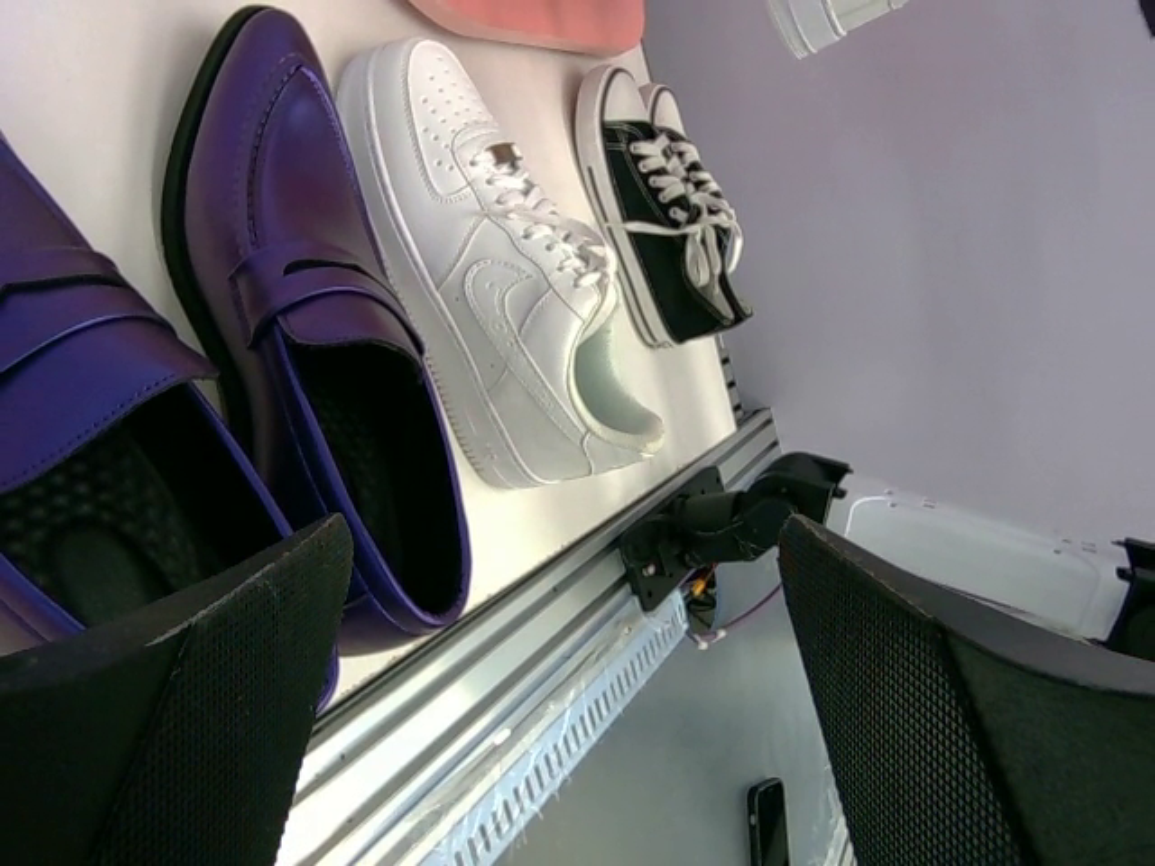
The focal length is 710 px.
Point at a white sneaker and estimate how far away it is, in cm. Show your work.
Position in the image: (502, 280)
Opposite edges: (407, 41), (587, 475)
Apparent size = sqrt((587 - 407)^2 + (475 - 41)^2) = 470 px
True size: about 26.9 cm
Depth = focal length * true size / apparent size = 710 * 26.9 / 470 = 40.6 cm
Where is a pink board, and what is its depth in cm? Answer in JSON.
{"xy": [603, 27], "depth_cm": 63.2}
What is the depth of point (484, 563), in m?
0.451
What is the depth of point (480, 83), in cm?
52.2
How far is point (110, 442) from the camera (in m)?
0.255
